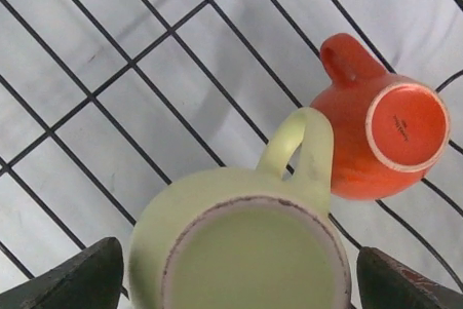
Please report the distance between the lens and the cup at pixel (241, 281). Roughly 12.2 cm
